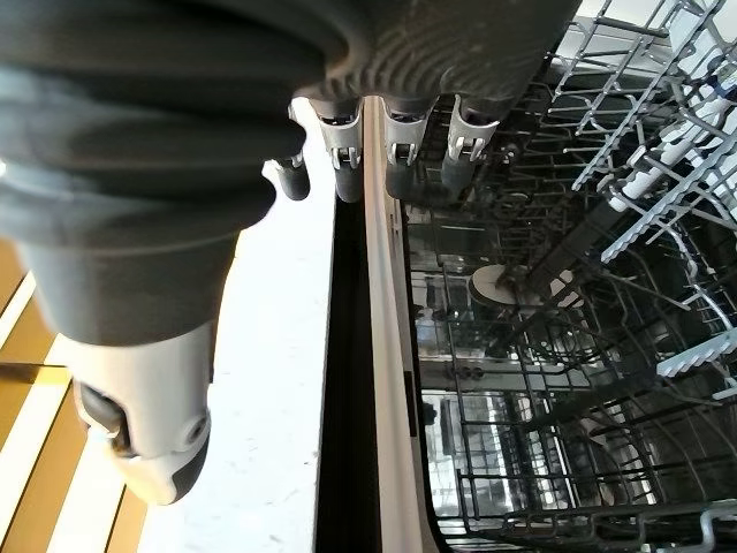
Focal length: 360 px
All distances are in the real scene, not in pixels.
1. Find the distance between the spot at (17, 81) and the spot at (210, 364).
5.3 centimeters
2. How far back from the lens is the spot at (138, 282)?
5.7 centimeters
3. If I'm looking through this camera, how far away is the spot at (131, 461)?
7.1 centimeters
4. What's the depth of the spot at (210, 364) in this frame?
7.6 centimeters
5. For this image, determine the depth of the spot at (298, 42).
5.7 centimeters
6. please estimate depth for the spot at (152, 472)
7.5 centimeters
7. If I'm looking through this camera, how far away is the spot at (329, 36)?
5.9 centimeters
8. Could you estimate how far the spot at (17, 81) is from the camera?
4.2 centimeters
